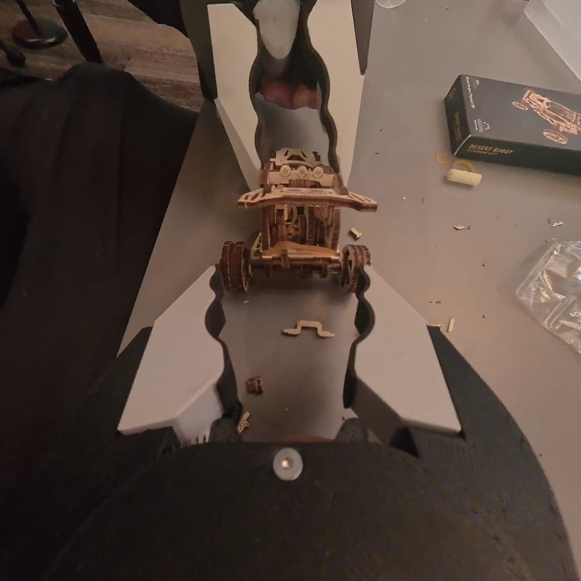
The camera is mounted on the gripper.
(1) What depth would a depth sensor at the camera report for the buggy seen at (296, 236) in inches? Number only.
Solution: 6.1
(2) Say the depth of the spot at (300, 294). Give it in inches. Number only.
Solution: 6.9
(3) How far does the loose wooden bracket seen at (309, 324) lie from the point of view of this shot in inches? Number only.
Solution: 6.5
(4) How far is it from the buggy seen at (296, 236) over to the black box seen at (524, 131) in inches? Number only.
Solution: 9.5
